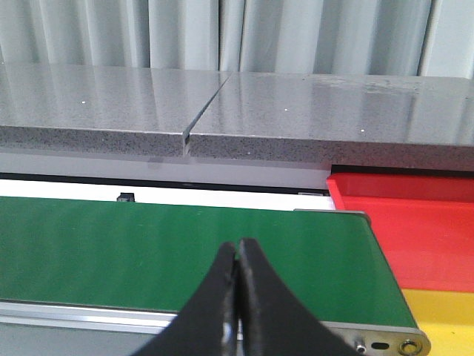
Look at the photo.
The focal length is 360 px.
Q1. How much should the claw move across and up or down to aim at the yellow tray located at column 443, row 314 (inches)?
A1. Move 7.3in to the right and 6.8in down to align with the yellow tray.

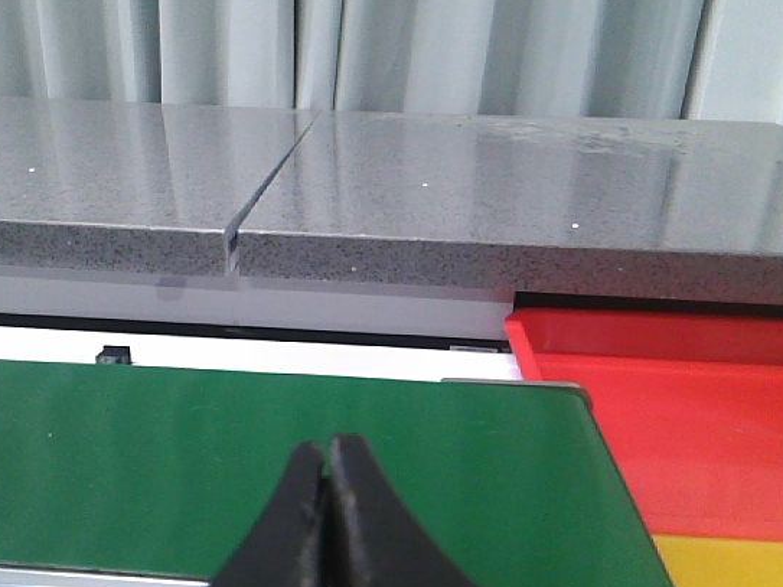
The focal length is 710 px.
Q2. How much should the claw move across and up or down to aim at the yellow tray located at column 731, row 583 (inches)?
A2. Move 7.4in to the right and 6.7in down to align with the yellow tray.

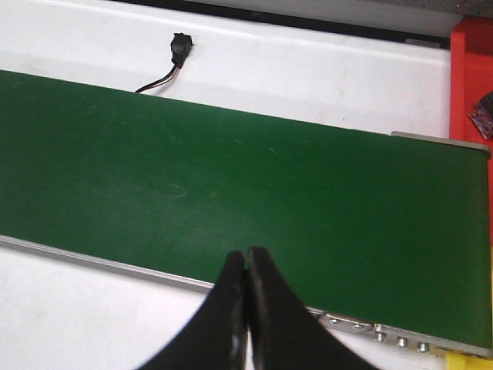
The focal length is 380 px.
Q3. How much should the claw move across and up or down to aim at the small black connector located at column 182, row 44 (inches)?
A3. Move 3.0in to the left and 2.3in up to align with the small black connector located at column 182, row 44.

